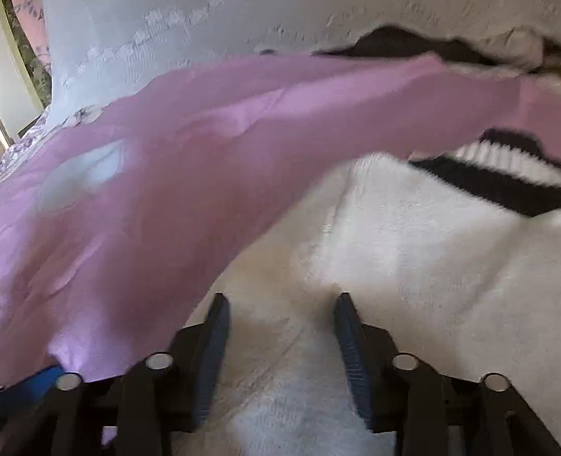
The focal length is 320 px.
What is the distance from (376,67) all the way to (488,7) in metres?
0.220

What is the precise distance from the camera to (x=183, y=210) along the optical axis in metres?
0.244

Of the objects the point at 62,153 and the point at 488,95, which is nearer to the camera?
the point at 488,95

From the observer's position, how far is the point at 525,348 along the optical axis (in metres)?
0.088

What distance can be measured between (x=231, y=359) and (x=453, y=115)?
282 mm

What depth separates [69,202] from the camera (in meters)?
0.306

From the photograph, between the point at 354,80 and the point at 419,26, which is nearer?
the point at 354,80

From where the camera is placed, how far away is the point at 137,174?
0.987 ft

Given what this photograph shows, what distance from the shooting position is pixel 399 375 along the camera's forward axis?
70 mm

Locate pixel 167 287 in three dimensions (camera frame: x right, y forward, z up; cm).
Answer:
(-7.4, 19.6, -3.9)

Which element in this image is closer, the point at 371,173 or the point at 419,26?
the point at 371,173

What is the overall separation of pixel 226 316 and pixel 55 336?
0.159m

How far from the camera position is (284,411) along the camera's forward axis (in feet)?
0.313

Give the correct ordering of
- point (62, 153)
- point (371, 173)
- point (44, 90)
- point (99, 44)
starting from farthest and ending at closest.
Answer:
point (44, 90) > point (99, 44) > point (62, 153) > point (371, 173)

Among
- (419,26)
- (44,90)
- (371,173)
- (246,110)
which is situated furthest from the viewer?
(44,90)

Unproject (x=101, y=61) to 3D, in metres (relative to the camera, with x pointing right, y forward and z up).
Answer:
(-0.452, 0.621, 0.415)

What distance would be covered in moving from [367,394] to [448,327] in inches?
2.04

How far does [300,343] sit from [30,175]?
58.1 cm

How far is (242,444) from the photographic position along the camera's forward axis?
8.8 cm

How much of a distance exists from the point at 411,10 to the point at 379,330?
485 millimetres

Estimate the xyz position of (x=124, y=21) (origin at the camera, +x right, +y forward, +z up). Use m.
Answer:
(-0.361, 0.546, 0.471)

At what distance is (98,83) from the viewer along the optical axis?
656 mm

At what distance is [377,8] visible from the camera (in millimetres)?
390
